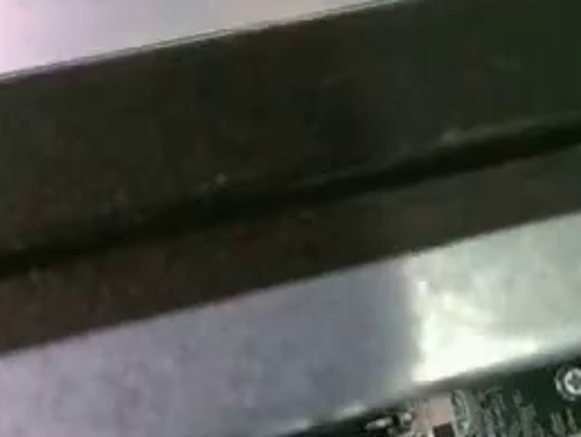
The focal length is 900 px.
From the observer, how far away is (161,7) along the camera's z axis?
0.230 m

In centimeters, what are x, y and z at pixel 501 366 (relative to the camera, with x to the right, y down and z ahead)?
(1.0, 0.7, 4.2)

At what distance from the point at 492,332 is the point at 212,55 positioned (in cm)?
1.8

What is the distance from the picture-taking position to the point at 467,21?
4.4 centimetres

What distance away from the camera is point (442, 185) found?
0.044 m

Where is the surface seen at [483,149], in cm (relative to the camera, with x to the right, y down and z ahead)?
(0.9, -0.3, 4.4)

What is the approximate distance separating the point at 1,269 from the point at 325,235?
15mm

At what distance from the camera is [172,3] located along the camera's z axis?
0.231m

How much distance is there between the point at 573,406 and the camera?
20.2 cm

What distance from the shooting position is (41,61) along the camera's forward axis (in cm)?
22.0

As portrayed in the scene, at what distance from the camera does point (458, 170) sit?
4.4 cm

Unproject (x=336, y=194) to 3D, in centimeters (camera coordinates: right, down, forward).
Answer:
(0.2, -0.1, 4.2)

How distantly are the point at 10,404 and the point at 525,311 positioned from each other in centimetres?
2.4

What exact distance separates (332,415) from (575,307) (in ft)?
0.043

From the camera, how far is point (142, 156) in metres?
0.039

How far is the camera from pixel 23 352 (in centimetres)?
3.7
